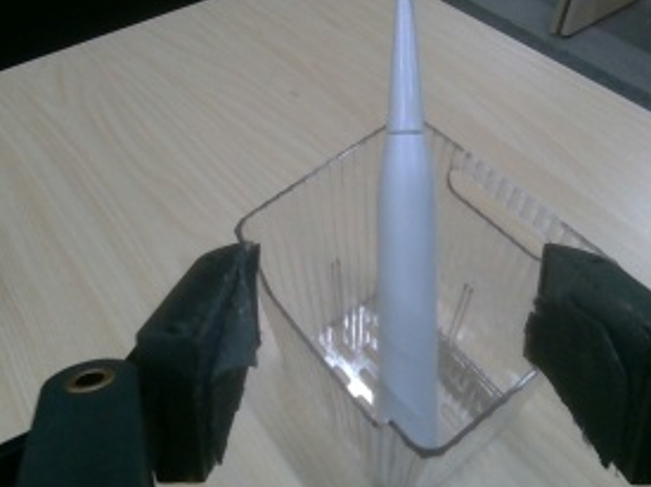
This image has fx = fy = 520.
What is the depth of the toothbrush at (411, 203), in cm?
19.9
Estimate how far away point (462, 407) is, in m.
0.256
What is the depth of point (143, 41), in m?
0.471
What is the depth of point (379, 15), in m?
0.497
